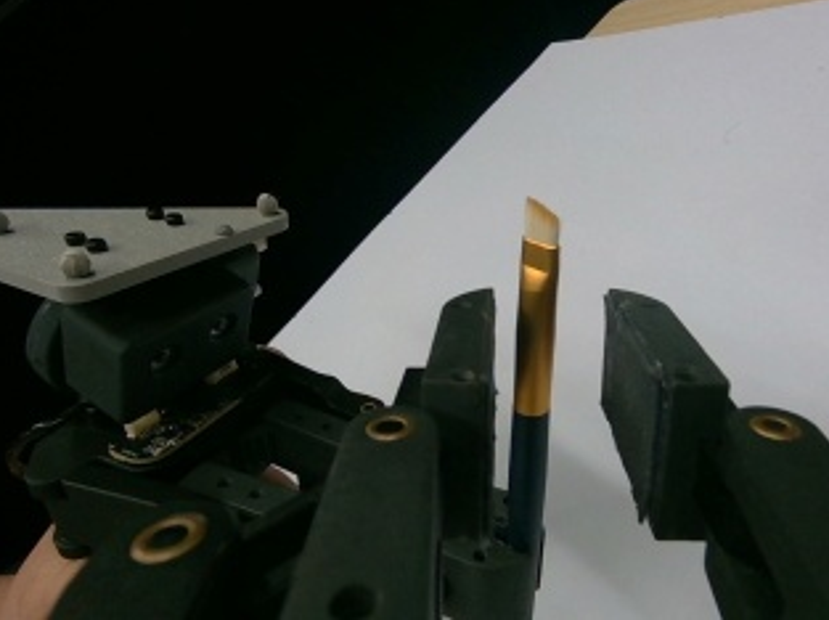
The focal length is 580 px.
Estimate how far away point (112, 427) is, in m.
0.156
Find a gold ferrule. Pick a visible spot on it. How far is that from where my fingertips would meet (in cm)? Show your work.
Where the fingertips would meet: at (547, 335), depth ≈ 11.2 cm
Gold ferrule: at (538, 255), depth ≈ 10.1 cm
Ahead = object depth − fingertip depth = 10.1 − 11.2 = -1.1 cm
Right of the fingertips ≈ -0.2 cm
Down from the fingertips ≈ -1.5 cm
Straight-line distance = √(ahead² + right² + down²) = √((-1.1)² + (-0.2)² + (-1.5)²) = 1.9 cm
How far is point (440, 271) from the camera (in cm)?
41.6
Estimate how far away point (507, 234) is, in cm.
39.8
